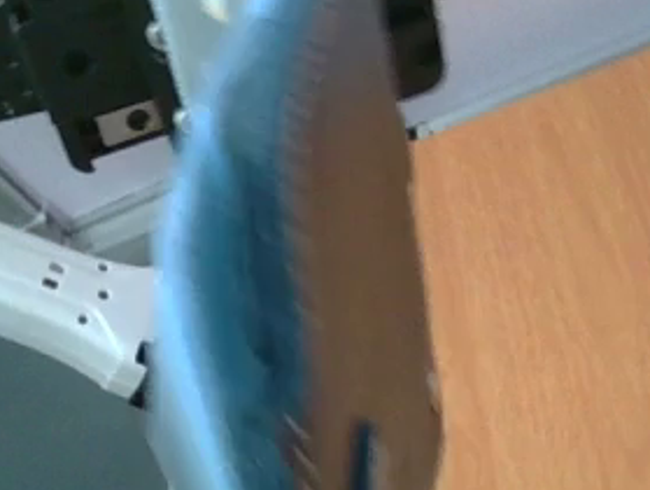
### Please compute the straight-line distance between the point at (627,47) and the point at (541,194). (in m) Just the number.
0.172

### Which of the point at (595,355) and the point at (117,201) is the camera farther from?
point at (117,201)

### Which of the point at (623,40) and the point at (632,355) is the camera farther from?
point at (623,40)

